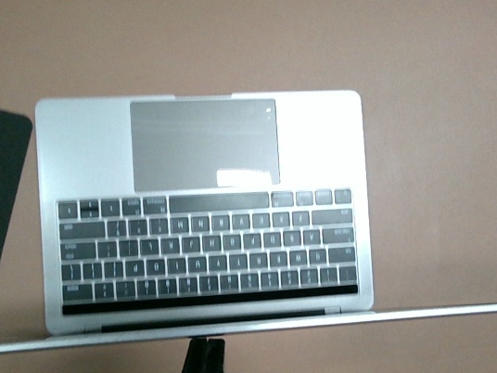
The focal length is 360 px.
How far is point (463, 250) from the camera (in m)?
0.358
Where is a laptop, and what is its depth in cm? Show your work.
Location: (207, 211)
Opposite edges: (41, 219), (367, 208)
Span in pixels = sqrt((367 - 41)**2 + (219 - 208)**2) = 326 px
True span ~ 30.3 cm
Distance = focal length * true span / span in pixels = 360 * 30.3 / 326 = 33.5 cm
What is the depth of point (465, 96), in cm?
36.1
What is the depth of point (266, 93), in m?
0.342
